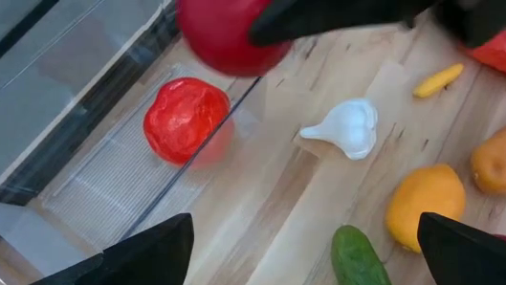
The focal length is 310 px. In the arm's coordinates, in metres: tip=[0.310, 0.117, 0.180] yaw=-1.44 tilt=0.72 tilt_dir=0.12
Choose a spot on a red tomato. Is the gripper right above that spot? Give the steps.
Red tomato: pixel (188, 110)
Spot straight below the gripper: (287, 270)
Error right in the image ≈ -0.085 m
Error up in the image ≈ 0.125 m
Image right, in the arm's axes = (cos(yaw), sin(yaw)) = (cos(-1.44), sin(-1.44)) = (0.130, -0.991)
Image up, in the arm's axes = (-sin(yaw), cos(yaw)) = (0.991, 0.130)
Move = error right × image right + error up × image up = -0.085 × (0.130, -0.991) + 0.125 × (0.991, 0.130) = (0.113, 0.100) m
Target = tip + move = (0.310, 0.117) + (0.113, 0.100) = (0.423, 0.217) m
Distance to move = √(0.113² + 0.100²) = 0.151 m
Lined up (within 0.02 m)? 0.151 ≥ 0.02, so no
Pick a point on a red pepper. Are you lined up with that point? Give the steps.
Red pepper: pixel (502, 54)
Spot straight below the gripper: (287, 270)
Error right in the image ≈ 0.228 m
Error up in the image ≈ 0.216 m
Image right, in the arm's axes = (cos(yaw), sin(yaw)) = (cos(-1.44), sin(-1.44)) = (0.130, -0.991)
Image up, in the arm's axes = (-sin(yaw), cos(yaw)) = (0.991, 0.130)
Move = error right × image right + error up × image up = 0.228 × (0.130, -0.991) + 0.216 × (0.991, 0.130) = (0.244, -0.198) m
Target = tip + move = (0.310, 0.117) + (0.244, -0.198) = (0.554, -0.081) m
Distance to move = √(0.244² + (-0.198)²) = 0.314 m
Lined up (within 0.02 m)? 0.314 ≥ 0.02, so no
